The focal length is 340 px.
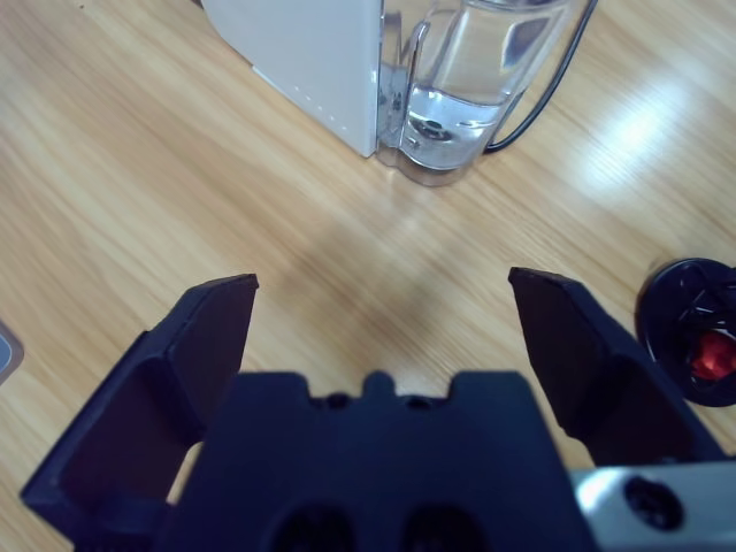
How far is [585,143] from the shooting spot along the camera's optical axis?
0.278 metres

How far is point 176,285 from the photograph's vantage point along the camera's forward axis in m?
0.244

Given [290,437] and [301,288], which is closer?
[290,437]

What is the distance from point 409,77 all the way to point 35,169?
0.291 metres

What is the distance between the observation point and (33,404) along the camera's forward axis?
22.5 centimetres

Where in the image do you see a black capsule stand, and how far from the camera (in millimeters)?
(692,328), 243 millimeters

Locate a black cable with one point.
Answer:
(554, 81)

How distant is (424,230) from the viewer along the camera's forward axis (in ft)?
0.851

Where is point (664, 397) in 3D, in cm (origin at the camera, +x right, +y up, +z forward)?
(5.4, -2.0, 6.4)

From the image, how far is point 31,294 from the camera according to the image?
238 millimetres

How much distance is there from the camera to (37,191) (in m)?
0.252

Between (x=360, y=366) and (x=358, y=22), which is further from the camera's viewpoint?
(x=360, y=366)

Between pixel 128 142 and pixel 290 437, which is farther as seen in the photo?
pixel 128 142

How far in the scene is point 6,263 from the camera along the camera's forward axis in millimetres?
241

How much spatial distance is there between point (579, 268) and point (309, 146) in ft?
0.746

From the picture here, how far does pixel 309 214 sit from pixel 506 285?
0.514ft

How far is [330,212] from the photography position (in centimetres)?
25.9

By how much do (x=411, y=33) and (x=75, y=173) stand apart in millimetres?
266

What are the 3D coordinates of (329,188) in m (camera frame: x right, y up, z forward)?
(-0.037, 0.080, 0.262)

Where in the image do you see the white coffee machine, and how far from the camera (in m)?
(305, 59), 0.214 m
